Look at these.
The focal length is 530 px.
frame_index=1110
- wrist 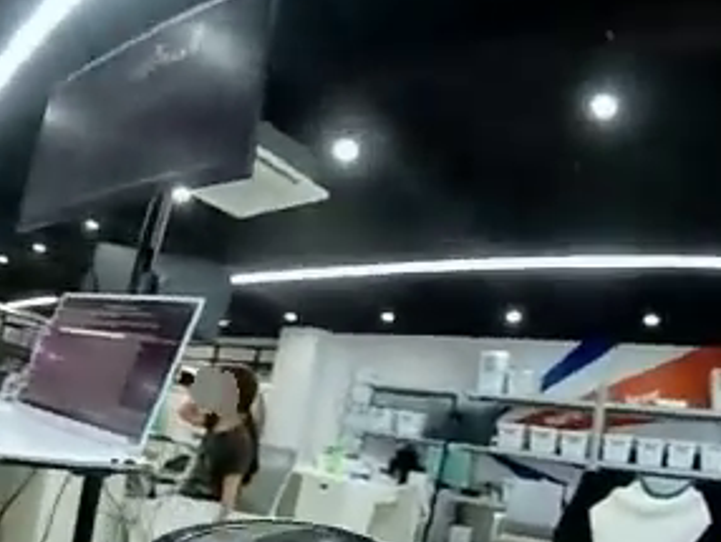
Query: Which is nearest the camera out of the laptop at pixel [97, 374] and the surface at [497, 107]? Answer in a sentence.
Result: Looking at the laptop at pixel [97, 374] and the surface at [497, 107], what sits nearer the lens is the laptop at pixel [97, 374].
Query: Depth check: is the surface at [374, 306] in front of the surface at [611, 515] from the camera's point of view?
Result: nope
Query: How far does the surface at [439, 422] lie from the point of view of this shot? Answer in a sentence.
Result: The camera is separated from the surface at [439, 422] by 13.0 ft.
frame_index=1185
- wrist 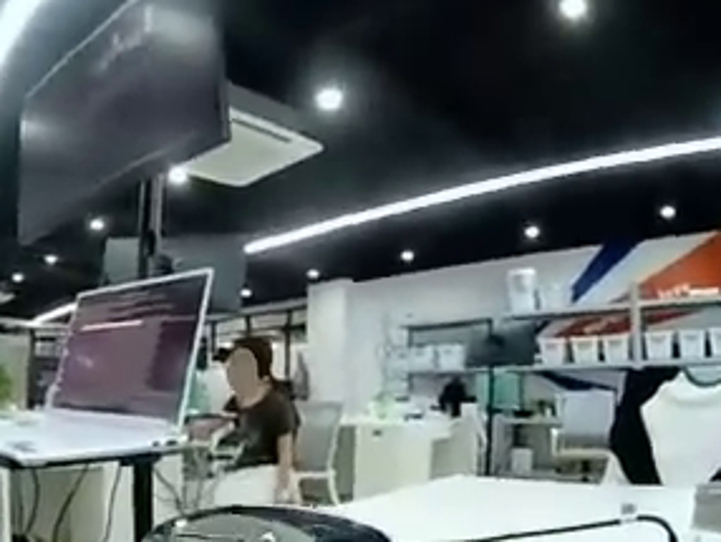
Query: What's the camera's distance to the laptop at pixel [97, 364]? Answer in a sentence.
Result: Seen from the camera, the laptop at pixel [97, 364] lies at a depth of 2.6 ft.
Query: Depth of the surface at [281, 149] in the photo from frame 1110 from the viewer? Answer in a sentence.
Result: The distance from the camera to the surface at [281, 149] in the photo from frame 1110 comes out to 10.6 ft.
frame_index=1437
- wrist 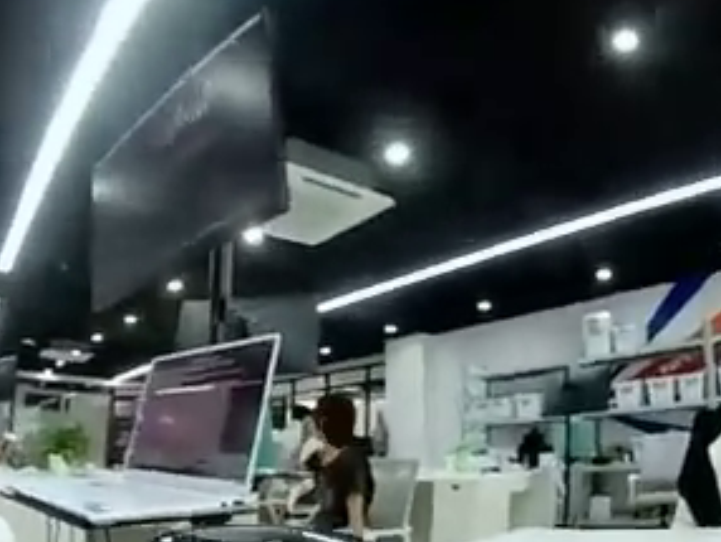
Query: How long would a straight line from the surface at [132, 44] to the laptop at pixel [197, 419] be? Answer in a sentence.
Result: The real-world distance between the surface at [132, 44] and the laptop at pixel [197, 419] is approximately 8.0 ft.
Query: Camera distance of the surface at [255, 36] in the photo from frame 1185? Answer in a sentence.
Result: The camera depth at the surface at [255, 36] in the photo from frame 1185 is 9.5 ft.
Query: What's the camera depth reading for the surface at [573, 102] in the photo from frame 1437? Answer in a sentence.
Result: Measured from the camera, the surface at [573, 102] in the photo from frame 1437 is 10.3 ft away.
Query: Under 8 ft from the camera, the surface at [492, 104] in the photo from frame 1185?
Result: nope
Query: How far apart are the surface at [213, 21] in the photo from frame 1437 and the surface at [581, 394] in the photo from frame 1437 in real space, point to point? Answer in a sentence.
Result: A straight line from the surface at [213, 21] in the photo from frame 1437 to the surface at [581, 394] in the photo from frame 1437 would be 11.2 ft long.
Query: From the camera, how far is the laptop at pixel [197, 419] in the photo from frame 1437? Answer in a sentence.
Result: In camera coordinates, the laptop at pixel [197, 419] in the photo from frame 1437 has a depth of 2.6 ft.
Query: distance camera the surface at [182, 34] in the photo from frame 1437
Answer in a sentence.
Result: The depth of the surface at [182, 34] in the photo from frame 1437 is 8.2 ft.
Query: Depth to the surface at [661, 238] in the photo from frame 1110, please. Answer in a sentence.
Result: The surface at [661, 238] in the photo from frame 1110 is at a depth of 12.8 ft.
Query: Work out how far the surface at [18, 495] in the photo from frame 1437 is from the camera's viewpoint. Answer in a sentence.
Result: The range from the camera to the surface at [18, 495] in the photo from frame 1437 is 2.0 ft.
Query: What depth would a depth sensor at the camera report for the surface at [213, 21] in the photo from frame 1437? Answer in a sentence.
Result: The camera sees the surface at [213, 21] in the photo from frame 1437 at a depth of 8.1 ft.
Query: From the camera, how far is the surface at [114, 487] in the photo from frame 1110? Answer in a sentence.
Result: The depth of the surface at [114, 487] in the photo from frame 1110 is 6.4 ft.
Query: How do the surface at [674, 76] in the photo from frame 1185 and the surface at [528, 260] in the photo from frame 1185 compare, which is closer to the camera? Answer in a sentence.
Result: Between the surface at [674, 76] in the photo from frame 1185 and the surface at [528, 260] in the photo from frame 1185, the one more in the foreground is the surface at [674, 76] in the photo from frame 1185.
